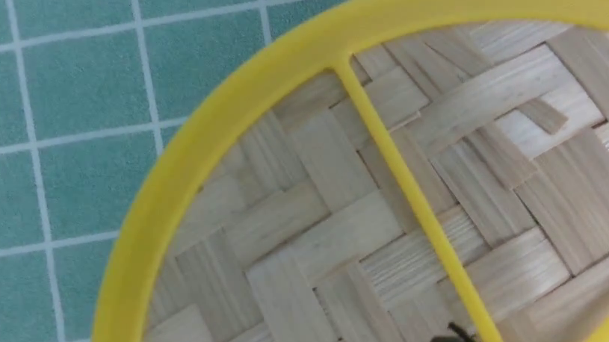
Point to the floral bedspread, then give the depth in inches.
I don't see the floral bedspread anywhere in the frame.
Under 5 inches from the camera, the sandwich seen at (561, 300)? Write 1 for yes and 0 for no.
This photo doesn't show any sandwich.
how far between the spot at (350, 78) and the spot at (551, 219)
approx. 2.6 inches
